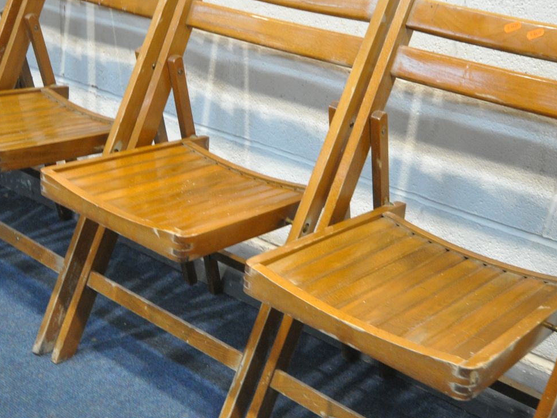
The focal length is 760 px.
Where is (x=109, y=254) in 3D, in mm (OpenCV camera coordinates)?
(-395, 107, 1765)

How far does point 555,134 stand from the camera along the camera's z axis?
1556 mm

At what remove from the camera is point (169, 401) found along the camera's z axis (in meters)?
1.67

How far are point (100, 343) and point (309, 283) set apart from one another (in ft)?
2.62

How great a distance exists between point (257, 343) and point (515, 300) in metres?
0.49

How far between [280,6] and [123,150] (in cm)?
51

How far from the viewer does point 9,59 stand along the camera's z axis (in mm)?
2041

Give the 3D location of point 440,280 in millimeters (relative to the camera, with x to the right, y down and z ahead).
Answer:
(283, 126, 1342)

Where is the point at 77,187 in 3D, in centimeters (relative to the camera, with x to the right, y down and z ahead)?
(-40, -4, 149)

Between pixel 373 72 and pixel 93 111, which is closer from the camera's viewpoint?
pixel 373 72

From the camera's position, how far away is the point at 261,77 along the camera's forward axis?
198cm

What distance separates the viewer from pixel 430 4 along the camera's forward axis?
1444 mm

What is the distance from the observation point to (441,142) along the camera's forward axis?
5.62 feet

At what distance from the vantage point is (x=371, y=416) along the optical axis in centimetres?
169

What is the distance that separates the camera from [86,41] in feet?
7.73

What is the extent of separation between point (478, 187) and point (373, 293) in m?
0.54

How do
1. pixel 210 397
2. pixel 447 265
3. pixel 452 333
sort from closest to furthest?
pixel 452 333 < pixel 447 265 < pixel 210 397

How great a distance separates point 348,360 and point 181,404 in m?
0.45

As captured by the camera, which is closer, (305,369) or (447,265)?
(447,265)

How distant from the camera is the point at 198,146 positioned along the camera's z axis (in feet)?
5.95

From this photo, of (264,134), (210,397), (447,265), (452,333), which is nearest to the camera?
(452,333)

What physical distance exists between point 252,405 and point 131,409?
31 cm
